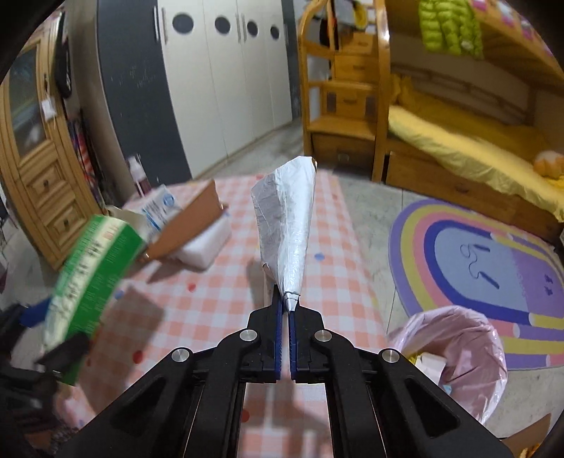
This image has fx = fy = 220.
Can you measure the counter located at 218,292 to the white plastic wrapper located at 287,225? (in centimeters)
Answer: 12.7 cm.
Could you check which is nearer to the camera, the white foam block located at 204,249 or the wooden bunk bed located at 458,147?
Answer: The white foam block.
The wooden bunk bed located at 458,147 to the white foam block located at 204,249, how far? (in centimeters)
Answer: 124.1 cm.
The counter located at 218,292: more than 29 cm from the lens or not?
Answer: No.
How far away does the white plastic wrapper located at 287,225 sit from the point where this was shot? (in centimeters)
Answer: 12.5 cm.
